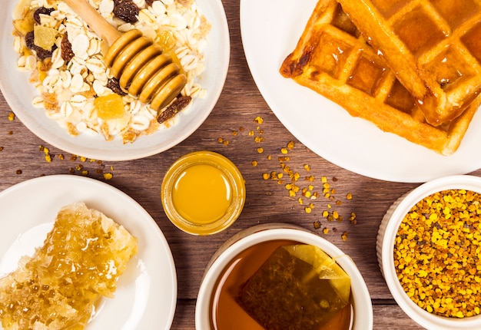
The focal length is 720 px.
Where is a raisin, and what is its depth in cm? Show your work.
Pixel: (174, 108)
Edges: (157, 120), (190, 97)
Size in the image = √((190 - 157)² + (120 - 97)²) = 40 px
Real size ≈ 2.1 cm
Distance = focal length × real size / size in the image = 720 × 2.1 / 40 = 37.8 cm
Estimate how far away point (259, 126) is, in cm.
39.0
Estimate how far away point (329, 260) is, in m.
0.353
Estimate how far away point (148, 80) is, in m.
0.361
